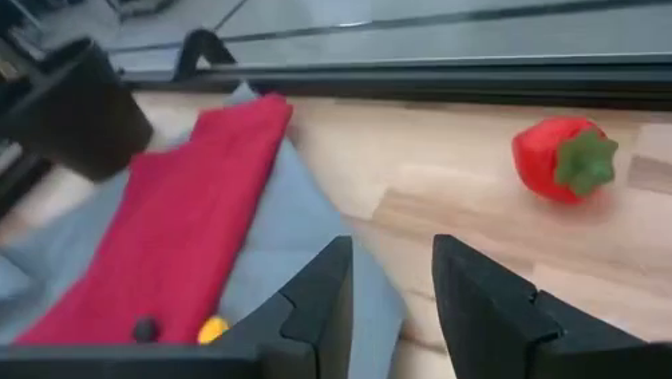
- depth excess of the point at (277, 50) over the point at (504, 204) (metres): 2.296
- true distance the red strawberry at (565, 160) to the point at (277, 50) (metres): 2.502
- the red strawberry at (565, 160) depth value (metres): 0.176
- spatial distance the point at (643, 236) to the point at (154, 106) (metres): 0.471
- more distant: the point at (589, 24) or the point at (467, 15): point at (467, 15)
- viewer distance to the point at (521, 19) (metres): 1.707
- the point at (154, 106) z-depth (metres): 0.491
- the point at (643, 236) distance to camera (metres): 0.173
